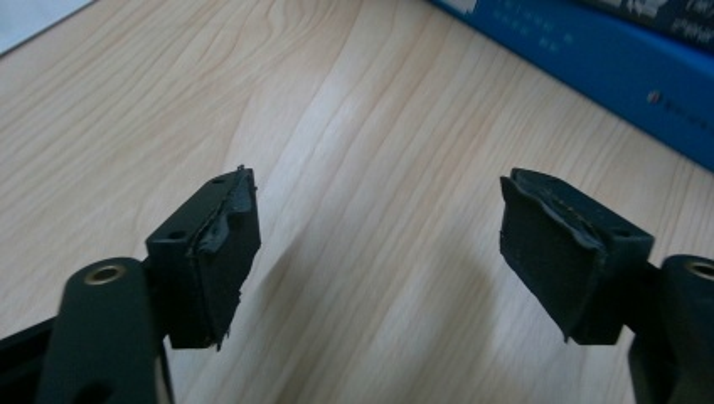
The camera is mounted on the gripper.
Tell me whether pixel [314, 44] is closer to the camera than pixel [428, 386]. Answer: Nope.
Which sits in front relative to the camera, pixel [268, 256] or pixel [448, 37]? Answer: pixel [268, 256]
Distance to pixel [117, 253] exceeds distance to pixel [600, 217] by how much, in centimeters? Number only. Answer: 4.1
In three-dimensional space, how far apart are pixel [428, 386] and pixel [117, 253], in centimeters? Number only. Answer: 10.1
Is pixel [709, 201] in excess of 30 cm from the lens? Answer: Nope.
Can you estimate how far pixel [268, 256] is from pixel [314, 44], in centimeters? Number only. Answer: 9.2
